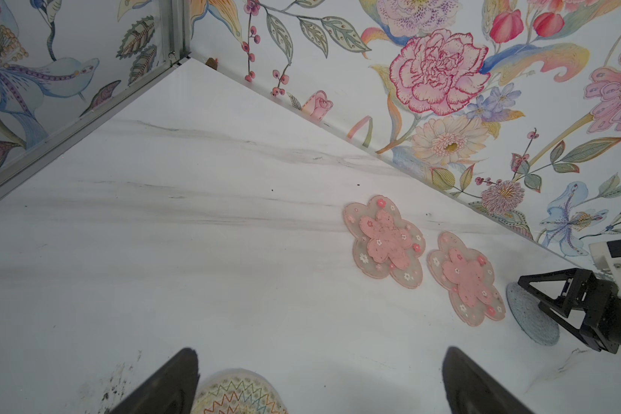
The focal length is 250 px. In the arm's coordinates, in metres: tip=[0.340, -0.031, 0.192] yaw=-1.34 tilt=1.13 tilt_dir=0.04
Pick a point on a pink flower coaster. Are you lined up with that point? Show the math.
Pink flower coaster: at (388, 249)
Going straight down, the gripper lands at: (243, 397)
Error right in the picture ≈ 0.188 m
Error up in the picture ≈ 0.180 m
Picture right, in the arm's axes = (cos(yaw), sin(yaw)) = (cos(-1.34), sin(-1.34)) = (0.229, -0.973)
Picture up, in the arm's axes = (-sin(yaw), cos(yaw)) = (0.973, 0.229)
Move = error right × picture right + error up × picture up = 0.188 × (0.229, -0.973) + 0.180 × (0.973, 0.229) = (0.218, -0.142) m
Target = tip + move = (0.340, -0.031) + (0.218, -0.142) = (0.558, -0.173) m
Length of the move = √(0.218² + (-0.142)²) = 0.260 m
Lined up (within 0.02 m)? 0.260 ≥ 0.02, so no
